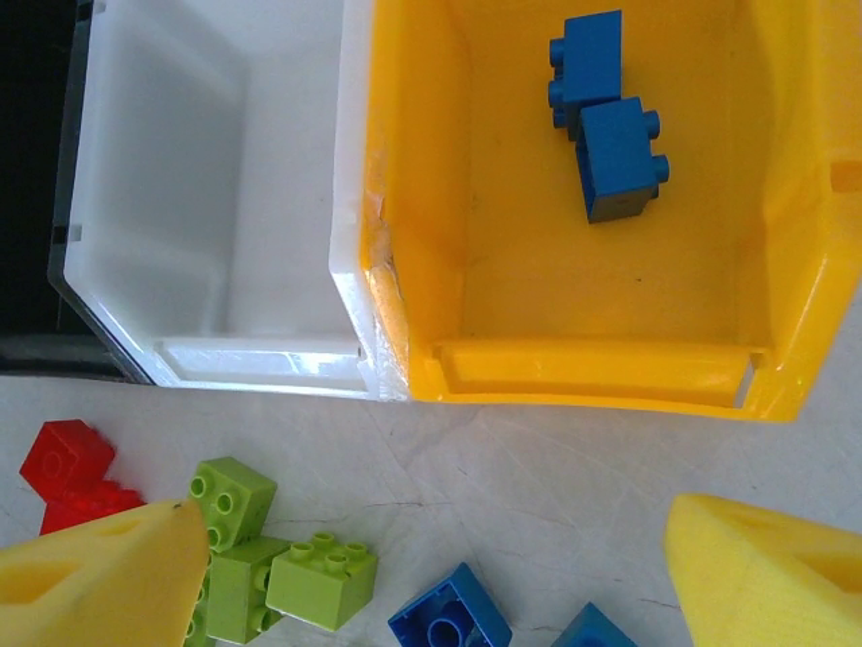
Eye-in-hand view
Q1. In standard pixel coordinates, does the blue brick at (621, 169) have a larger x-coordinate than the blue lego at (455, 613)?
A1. yes

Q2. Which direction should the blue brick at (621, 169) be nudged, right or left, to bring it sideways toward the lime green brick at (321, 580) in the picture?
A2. left

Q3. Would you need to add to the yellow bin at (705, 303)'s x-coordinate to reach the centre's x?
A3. no

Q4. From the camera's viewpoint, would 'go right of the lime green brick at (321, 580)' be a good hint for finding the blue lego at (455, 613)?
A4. yes

